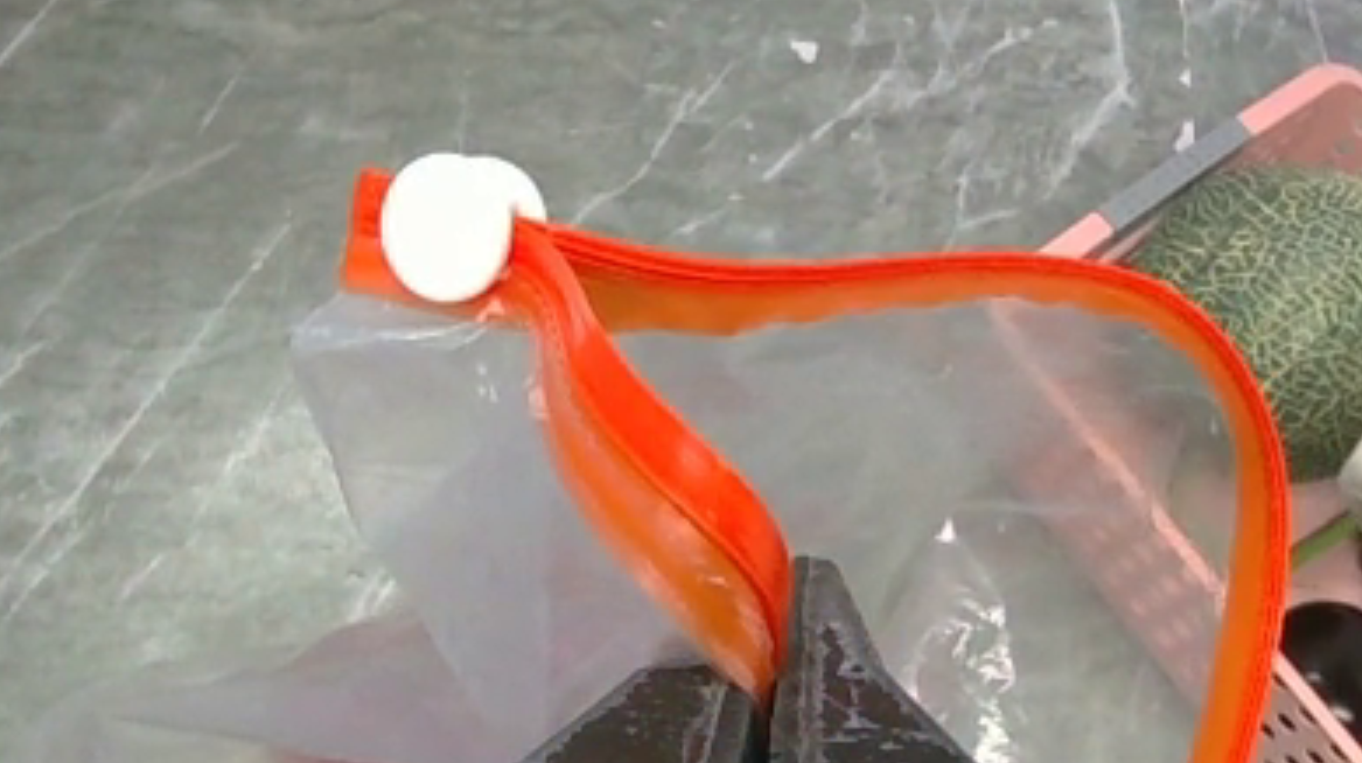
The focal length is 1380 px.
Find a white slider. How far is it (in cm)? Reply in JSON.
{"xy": [460, 218], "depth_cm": 14.7}
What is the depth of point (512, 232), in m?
0.148
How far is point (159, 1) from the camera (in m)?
0.534
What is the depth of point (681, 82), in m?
0.574
